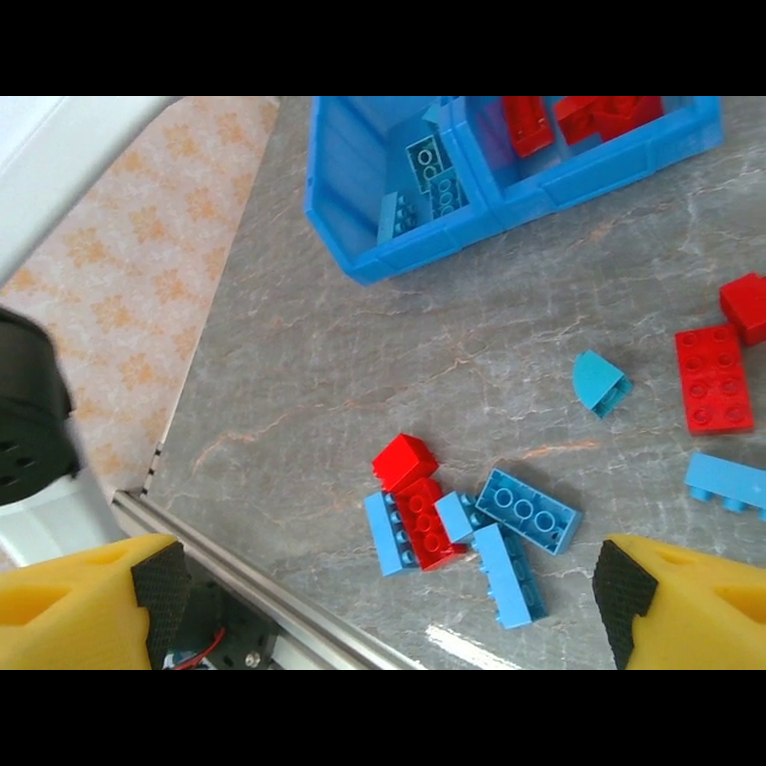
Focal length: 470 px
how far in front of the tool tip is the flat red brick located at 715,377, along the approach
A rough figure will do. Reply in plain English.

That'd be 18 cm.

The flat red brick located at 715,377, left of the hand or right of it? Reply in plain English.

The flat red brick located at 715,377? right.

